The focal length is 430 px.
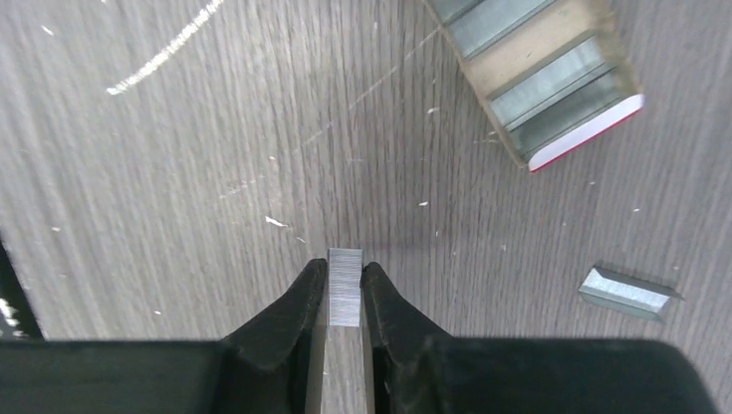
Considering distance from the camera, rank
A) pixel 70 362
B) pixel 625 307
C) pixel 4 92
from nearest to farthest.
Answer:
1. pixel 70 362
2. pixel 4 92
3. pixel 625 307

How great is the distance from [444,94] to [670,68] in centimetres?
7.2

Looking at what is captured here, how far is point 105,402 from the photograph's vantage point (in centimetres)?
3.0

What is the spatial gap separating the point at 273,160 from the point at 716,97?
0.493ft

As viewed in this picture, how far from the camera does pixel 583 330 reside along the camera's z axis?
185 mm

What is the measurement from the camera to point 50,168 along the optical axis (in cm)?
15.9

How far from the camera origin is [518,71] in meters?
0.142

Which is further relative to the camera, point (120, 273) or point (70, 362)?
point (120, 273)

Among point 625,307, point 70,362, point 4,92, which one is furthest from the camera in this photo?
point 625,307

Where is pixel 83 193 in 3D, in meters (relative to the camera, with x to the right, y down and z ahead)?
(-0.110, -0.005, 0.163)

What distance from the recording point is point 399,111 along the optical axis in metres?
0.148

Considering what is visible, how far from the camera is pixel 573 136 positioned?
0.139m

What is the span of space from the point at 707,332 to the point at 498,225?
4.20 inches

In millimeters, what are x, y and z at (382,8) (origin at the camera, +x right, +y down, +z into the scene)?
(5, -62, 135)

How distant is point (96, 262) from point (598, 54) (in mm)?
202

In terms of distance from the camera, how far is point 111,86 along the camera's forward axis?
146 millimetres

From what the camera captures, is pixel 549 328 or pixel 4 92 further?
pixel 549 328

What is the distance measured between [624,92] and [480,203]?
58mm

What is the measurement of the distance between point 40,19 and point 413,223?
145 mm

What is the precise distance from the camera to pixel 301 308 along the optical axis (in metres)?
0.098

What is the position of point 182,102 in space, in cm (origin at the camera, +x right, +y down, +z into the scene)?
(-6.4, -3.6, 14.8)

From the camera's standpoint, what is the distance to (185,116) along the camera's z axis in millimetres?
150
